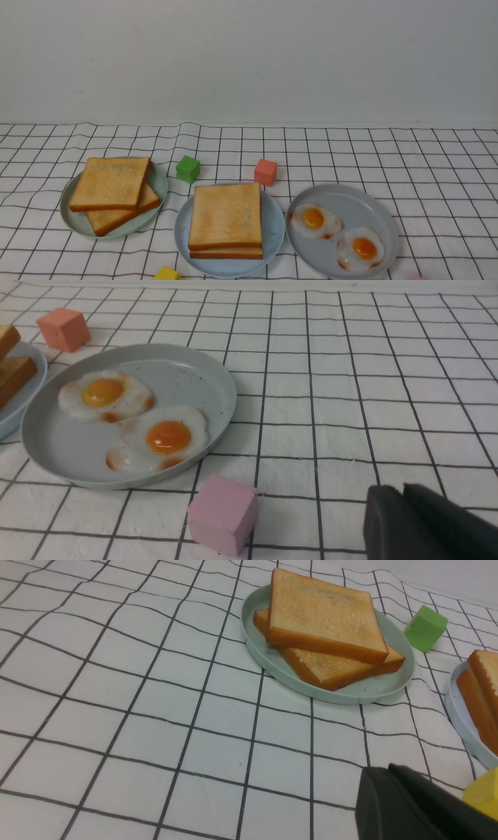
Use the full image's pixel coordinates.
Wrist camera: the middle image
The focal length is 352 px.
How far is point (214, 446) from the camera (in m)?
0.297
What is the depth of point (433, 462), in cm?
29.0
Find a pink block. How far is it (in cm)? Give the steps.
Pixel: (223, 512)
Edge pixels: (206, 546), (238, 482)
Size in pixels = sqrt((238 - 206)^2 + (546 - 482)^2) = 72 px
Real size: about 4.8 cm
Distance from the camera = focal length * real size / size in pixels = 352 * 4.8 / 72 = 23.5 cm
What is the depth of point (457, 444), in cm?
30.3
